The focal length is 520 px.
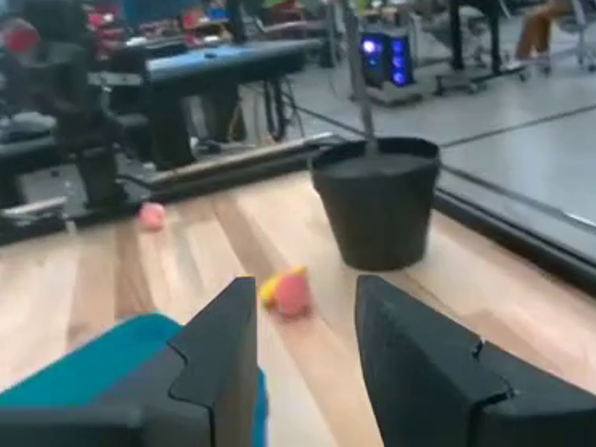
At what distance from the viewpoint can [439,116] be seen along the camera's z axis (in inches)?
162.59

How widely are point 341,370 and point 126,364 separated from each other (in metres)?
0.149

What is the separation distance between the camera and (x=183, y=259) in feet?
1.884

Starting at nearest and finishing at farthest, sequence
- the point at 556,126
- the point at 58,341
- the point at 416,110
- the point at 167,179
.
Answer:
1. the point at 58,341
2. the point at 167,179
3. the point at 556,126
4. the point at 416,110

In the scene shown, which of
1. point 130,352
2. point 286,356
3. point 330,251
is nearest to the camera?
point 130,352

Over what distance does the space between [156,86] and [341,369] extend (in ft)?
2.874

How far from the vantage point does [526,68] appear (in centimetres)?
479.7

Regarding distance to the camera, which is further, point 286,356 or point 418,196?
point 418,196

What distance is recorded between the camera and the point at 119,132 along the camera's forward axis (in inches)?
27.42

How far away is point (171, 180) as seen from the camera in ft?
2.596

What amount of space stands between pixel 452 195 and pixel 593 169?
2.607 m

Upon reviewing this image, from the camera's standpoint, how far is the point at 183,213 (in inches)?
27.86

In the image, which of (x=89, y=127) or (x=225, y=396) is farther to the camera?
(x=89, y=127)

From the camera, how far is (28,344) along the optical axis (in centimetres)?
45.8

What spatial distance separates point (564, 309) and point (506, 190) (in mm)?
2472

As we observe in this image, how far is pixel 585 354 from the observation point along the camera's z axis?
360 mm

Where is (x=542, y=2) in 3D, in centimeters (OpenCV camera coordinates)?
(206.4, -188.1, 450.7)

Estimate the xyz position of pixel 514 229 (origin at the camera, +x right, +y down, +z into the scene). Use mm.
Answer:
(197, 5, 494)

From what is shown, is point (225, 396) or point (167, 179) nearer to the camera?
point (225, 396)

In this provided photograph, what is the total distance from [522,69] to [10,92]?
505.6 centimetres

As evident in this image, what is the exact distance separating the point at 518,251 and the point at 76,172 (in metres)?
0.556

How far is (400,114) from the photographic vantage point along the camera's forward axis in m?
4.348

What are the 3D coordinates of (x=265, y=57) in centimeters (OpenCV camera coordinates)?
(-7.7, -38.7, 119.8)
